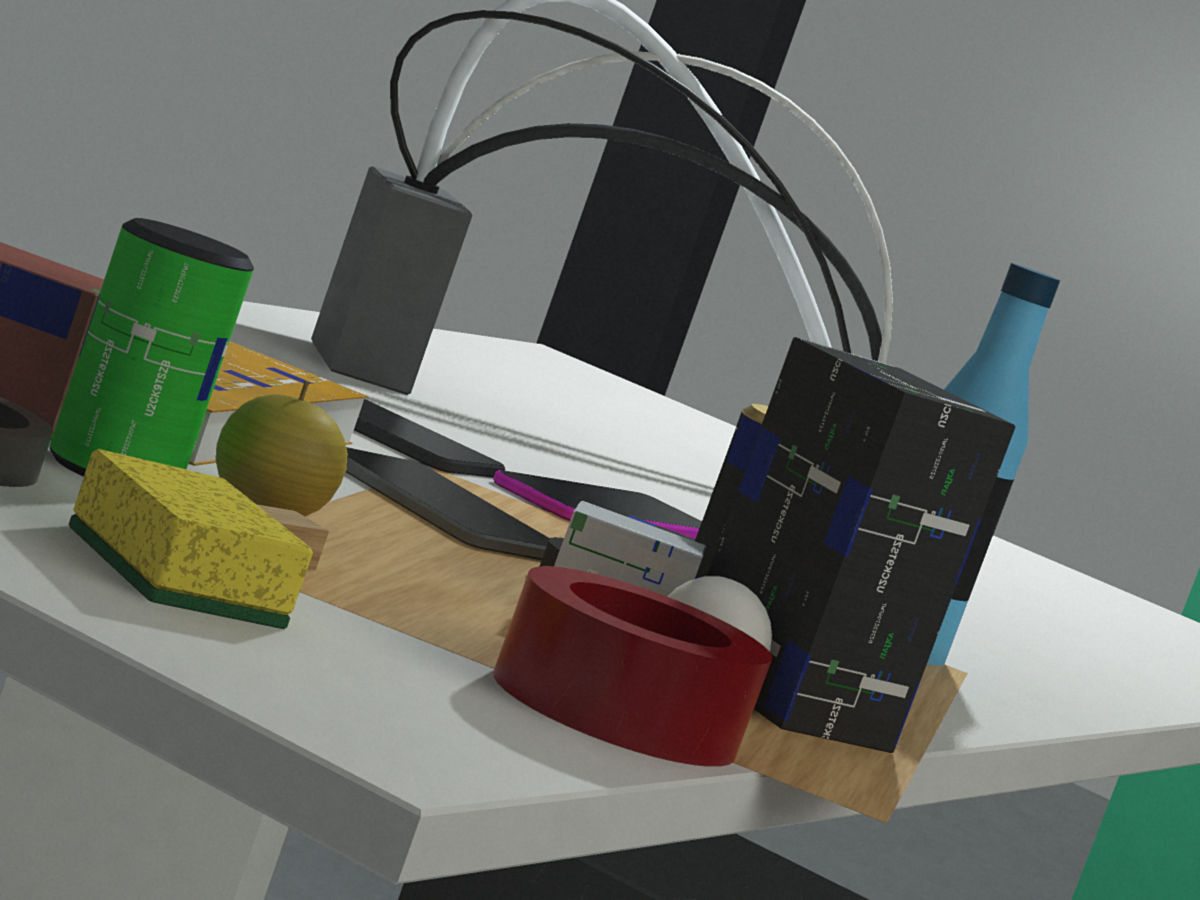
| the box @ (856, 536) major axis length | 19 cm |
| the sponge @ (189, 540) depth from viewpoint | 128 cm |
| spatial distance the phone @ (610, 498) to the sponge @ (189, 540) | 65 cm |
